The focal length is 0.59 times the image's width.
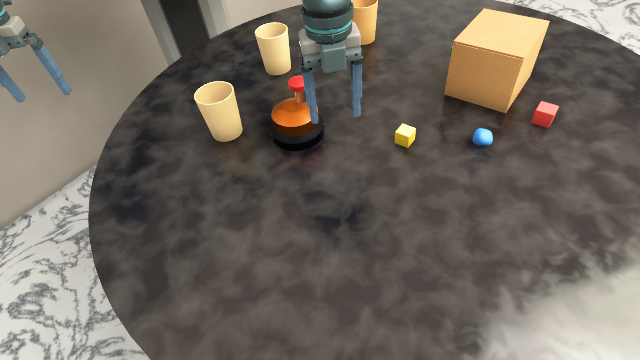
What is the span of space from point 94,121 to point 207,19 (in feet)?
2.709

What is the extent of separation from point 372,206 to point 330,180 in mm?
87

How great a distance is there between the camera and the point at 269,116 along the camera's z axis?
2.506 ft

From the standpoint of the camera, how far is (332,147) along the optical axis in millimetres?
687

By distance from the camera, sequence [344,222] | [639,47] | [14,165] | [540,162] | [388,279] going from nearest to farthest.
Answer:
1. [388,279]
2. [344,222]
3. [540,162]
4. [14,165]
5. [639,47]

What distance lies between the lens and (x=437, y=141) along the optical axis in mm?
672

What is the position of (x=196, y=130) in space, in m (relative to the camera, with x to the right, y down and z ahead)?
(-0.244, -0.098, 0.755)

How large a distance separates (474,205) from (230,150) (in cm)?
42.8

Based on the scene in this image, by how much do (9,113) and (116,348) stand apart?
3.281 ft

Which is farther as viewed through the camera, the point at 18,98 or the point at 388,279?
the point at 18,98

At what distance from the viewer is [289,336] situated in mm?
469

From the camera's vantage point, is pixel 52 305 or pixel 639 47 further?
pixel 639 47

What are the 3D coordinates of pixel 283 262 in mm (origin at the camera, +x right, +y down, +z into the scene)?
(-51, 116, 539)

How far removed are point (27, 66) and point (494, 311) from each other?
177.3cm

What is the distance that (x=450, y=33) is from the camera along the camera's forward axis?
913mm

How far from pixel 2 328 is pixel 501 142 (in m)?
1.663

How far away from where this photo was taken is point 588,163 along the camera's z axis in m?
0.608

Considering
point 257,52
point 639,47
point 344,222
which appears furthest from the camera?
point 639,47

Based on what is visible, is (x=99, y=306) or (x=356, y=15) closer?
(x=356, y=15)

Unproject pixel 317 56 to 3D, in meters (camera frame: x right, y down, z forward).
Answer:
(-0.003, -0.170, 0.529)

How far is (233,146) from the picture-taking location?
0.713m

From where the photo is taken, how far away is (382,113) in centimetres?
73.8

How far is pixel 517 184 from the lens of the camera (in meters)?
0.593
